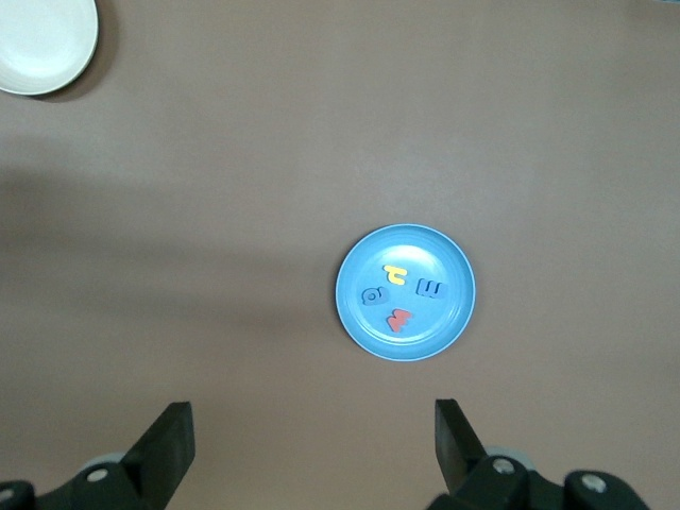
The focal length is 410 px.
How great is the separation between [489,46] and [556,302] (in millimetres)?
378

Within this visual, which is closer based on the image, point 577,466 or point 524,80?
point 524,80

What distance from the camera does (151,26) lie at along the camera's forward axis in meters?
0.57

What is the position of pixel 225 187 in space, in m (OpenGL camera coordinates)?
(-0.167, 0.099, -0.589)

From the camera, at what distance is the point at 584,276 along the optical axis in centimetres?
59.8

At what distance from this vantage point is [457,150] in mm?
582

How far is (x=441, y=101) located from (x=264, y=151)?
10.22 inches

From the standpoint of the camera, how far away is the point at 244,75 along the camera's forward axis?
57.3 centimetres

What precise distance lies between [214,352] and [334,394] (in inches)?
7.50

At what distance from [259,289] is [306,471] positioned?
29.1 centimetres

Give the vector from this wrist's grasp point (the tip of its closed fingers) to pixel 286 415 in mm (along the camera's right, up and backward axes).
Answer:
(-74, -182, -457)

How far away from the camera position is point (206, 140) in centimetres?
58.2

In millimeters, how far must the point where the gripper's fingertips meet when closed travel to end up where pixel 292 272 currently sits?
442

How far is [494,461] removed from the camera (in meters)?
0.11

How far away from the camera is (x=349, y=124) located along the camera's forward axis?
0.58 meters

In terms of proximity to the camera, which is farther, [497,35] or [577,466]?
[577,466]

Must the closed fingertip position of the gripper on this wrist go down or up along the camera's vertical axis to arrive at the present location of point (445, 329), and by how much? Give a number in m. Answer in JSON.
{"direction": "down", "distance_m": 0.046}

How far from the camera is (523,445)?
0.62 metres

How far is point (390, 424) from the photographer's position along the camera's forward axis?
2.039 feet

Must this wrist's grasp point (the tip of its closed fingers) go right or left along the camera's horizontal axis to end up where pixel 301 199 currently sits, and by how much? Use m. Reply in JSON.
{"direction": "left", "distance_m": 0.048}

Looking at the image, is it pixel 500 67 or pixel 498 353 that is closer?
pixel 500 67

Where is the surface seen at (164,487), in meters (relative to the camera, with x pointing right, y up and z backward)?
(-0.054, -0.070, -0.124)

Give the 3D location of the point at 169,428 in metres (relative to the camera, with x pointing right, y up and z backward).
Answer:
(-0.054, -0.054, -0.128)

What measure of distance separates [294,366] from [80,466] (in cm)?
37.3

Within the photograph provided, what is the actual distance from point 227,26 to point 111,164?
10.08 inches
